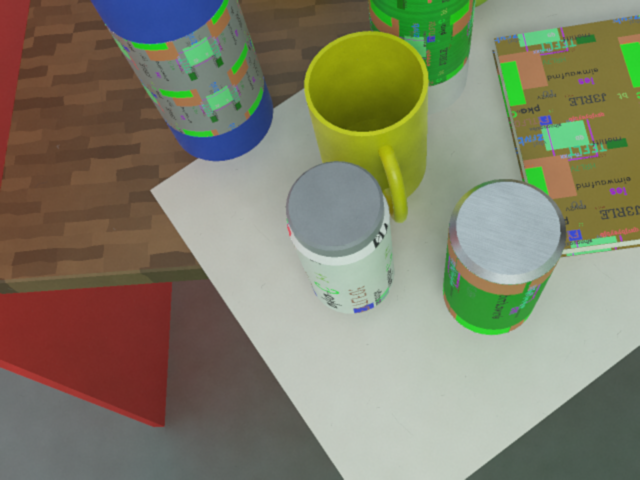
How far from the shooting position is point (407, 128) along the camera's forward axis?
1.515 feet

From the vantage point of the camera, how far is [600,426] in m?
1.179

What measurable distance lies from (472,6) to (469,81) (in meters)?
0.102

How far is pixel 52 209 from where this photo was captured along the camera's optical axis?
0.593m

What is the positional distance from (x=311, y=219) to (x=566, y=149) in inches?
9.11

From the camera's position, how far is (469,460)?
476mm

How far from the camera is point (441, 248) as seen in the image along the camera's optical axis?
53.5cm

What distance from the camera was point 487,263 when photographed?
39.9 cm

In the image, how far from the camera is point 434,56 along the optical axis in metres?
0.510

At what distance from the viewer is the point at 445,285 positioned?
1.594ft

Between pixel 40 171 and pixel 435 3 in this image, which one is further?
pixel 40 171

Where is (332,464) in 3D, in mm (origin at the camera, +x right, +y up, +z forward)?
(21, -383, 1211)

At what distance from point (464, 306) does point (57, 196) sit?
35.1 centimetres

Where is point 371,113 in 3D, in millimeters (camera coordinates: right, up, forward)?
(42, 102, 573)

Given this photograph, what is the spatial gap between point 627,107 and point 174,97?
34.0 cm

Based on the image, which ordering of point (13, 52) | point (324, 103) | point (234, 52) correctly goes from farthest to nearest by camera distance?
point (13, 52) → point (324, 103) → point (234, 52)

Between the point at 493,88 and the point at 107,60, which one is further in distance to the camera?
the point at 107,60
